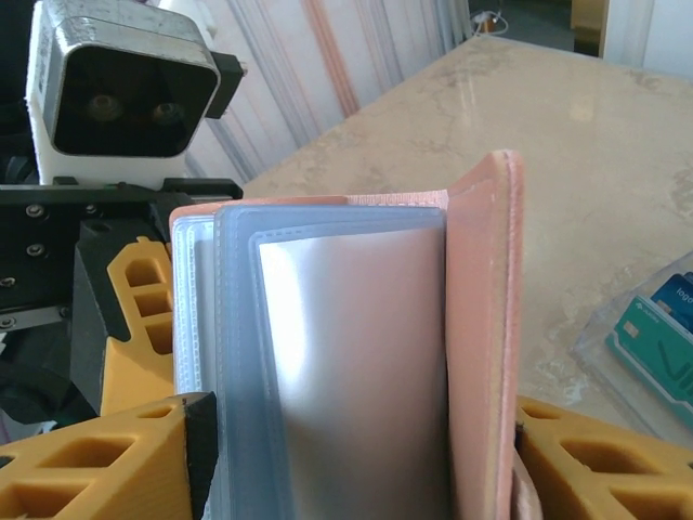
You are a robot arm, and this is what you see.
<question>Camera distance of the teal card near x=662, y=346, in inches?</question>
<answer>11.6 in</answer>
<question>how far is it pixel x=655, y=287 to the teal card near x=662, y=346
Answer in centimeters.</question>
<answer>4.4 cm</answer>
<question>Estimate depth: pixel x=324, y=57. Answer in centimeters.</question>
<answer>71.2 cm</answer>
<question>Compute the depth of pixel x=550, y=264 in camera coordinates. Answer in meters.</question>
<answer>0.412 m</answer>
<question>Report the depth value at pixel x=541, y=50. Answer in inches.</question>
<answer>26.2 in</answer>
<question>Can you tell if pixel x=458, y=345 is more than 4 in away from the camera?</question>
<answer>No</answer>
